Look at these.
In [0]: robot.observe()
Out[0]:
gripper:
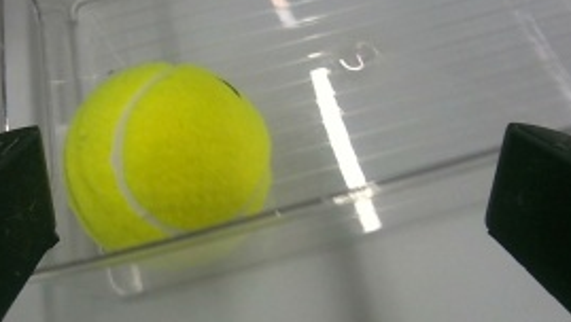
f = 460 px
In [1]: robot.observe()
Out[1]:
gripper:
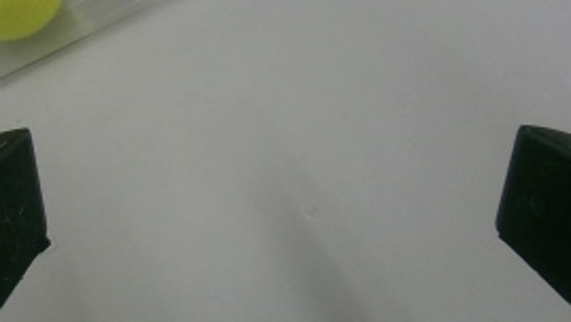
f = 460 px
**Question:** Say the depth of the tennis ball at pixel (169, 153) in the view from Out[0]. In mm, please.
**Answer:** 124 mm

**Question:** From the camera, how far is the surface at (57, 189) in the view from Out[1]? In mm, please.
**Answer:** 201 mm

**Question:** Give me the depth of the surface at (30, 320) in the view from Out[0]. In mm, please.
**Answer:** 170 mm

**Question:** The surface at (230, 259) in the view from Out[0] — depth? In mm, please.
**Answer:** 180 mm

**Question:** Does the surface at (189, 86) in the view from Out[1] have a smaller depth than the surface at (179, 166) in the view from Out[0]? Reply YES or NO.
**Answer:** NO

